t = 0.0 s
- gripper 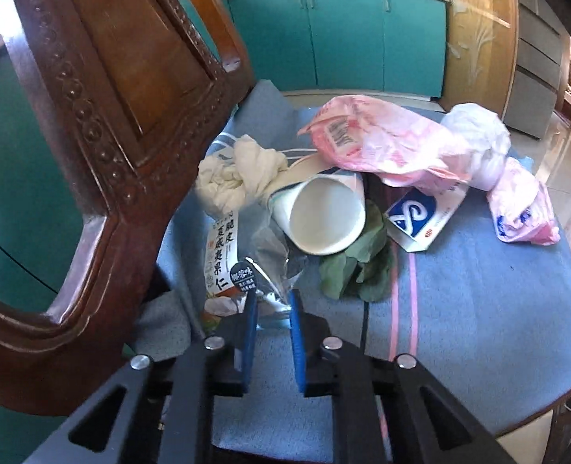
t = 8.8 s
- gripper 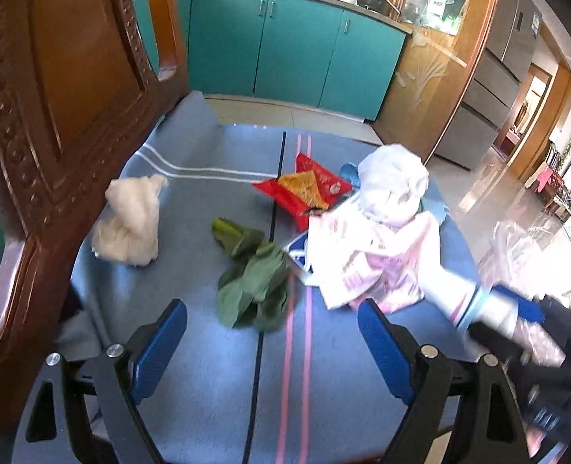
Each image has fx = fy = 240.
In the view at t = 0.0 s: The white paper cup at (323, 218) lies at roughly fourteen centimetres from the camera.
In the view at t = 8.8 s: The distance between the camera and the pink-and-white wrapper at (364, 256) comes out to fifteen centimetres.
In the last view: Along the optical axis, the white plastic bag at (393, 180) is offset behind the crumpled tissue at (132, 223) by five centimetres.
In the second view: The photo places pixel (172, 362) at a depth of thirteen centimetres.
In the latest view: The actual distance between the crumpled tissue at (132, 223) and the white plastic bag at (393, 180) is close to twenty-one centimetres.
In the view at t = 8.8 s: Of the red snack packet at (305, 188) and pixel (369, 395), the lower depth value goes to pixel (369, 395).
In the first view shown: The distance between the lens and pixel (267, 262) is twelve centimetres.
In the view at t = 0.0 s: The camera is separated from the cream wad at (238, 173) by seventeen centimetres.
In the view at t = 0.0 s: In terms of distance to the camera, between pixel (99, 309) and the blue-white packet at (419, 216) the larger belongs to the blue-white packet at (419, 216).
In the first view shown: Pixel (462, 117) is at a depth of fourteen centimetres.
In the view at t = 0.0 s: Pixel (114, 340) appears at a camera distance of nine centimetres.
